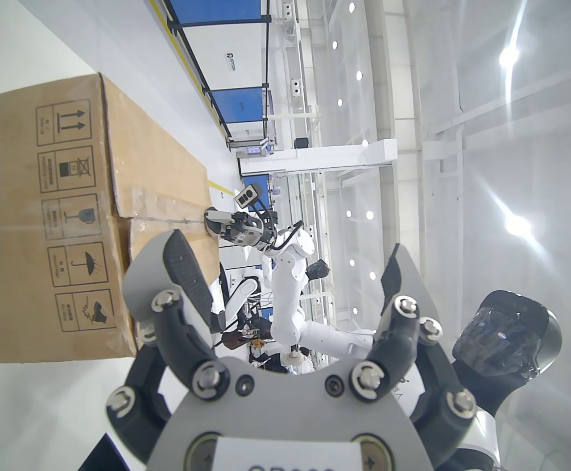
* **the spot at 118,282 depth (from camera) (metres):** 0.165
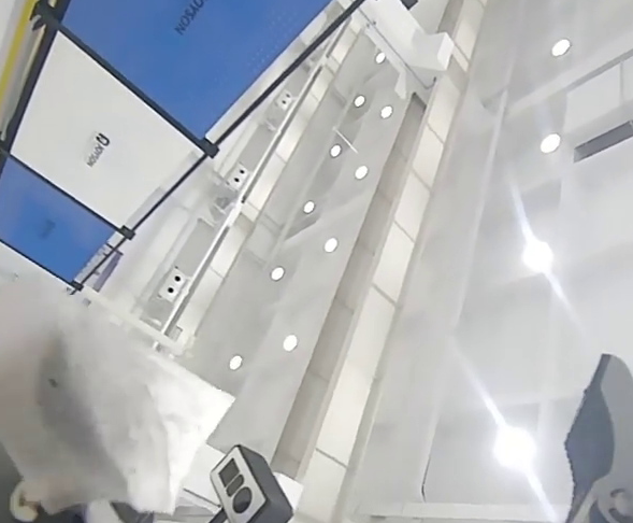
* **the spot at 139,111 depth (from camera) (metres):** 3.302
